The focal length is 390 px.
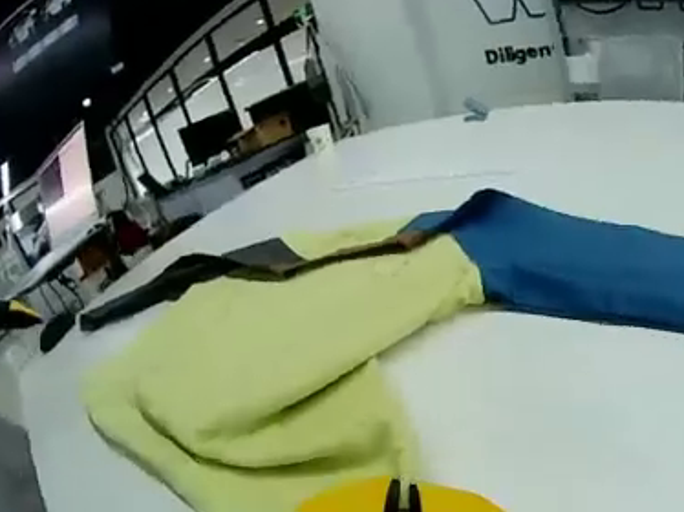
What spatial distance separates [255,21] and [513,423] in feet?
15.132

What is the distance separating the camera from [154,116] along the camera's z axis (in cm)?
553.3

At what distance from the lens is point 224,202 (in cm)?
259.2

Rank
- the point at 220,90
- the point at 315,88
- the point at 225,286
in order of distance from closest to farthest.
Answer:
the point at 225,286
the point at 315,88
the point at 220,90

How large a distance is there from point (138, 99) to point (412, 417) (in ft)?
22.567

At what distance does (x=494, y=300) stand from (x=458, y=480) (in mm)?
128

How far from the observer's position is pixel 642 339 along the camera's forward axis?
156 mm

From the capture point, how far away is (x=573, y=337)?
0.592 ft

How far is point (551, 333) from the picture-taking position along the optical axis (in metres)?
0.191

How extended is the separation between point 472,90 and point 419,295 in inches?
106.77

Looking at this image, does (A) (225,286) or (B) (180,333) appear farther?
(A) (225,286)

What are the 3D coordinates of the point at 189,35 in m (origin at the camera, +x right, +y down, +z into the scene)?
(-2.068, -2.933, 4.219)

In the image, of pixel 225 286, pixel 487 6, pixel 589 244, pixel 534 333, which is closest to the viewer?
pixel 534 333

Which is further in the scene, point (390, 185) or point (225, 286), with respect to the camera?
point (390, 185)

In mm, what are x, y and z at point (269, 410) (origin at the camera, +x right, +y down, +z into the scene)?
(-41, 83, 197)

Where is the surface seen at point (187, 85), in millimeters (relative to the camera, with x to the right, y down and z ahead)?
(-2208, -2438, 4773)

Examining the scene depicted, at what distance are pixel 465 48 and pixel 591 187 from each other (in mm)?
2542

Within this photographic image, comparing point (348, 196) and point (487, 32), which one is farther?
point (487, 32)

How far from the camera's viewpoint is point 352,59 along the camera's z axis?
2.621 metres

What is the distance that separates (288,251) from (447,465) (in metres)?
0.305

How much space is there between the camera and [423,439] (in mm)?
163

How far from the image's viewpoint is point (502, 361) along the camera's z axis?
188mm

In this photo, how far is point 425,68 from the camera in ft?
7.983
